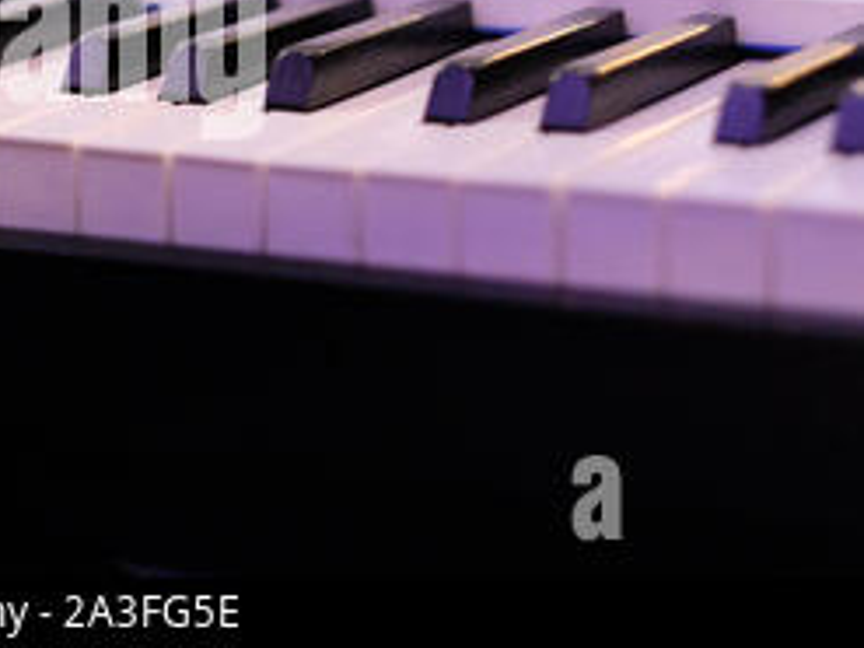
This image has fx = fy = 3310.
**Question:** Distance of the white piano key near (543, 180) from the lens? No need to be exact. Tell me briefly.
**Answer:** Roughly 65 centimeters from the viewpoint.

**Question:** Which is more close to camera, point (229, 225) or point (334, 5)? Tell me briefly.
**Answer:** Point (229, 225).

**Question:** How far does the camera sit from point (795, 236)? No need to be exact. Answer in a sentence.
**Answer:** That's 63 centimeters.

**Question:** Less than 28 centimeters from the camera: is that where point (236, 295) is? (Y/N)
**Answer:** N

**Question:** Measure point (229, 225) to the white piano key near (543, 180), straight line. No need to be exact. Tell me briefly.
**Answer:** About 7 centimeters, straight-line.

